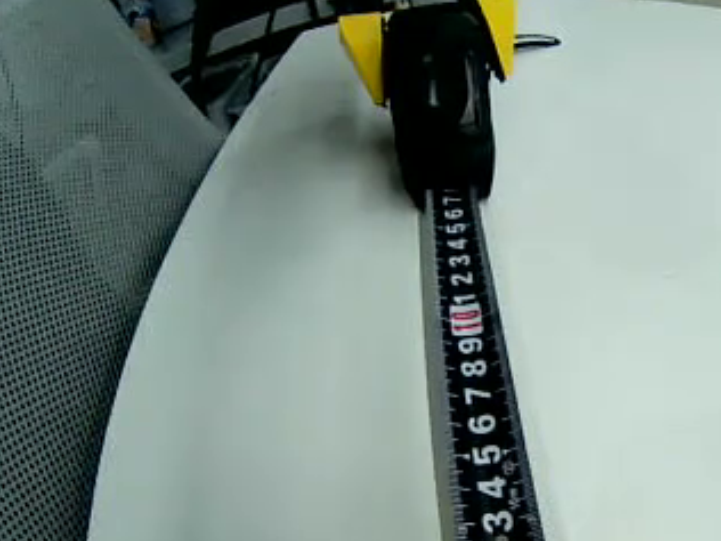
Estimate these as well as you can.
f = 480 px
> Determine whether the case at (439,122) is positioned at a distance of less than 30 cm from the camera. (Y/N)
Y.
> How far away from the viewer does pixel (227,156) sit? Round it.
33 cm.
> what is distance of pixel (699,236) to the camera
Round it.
18 cm.
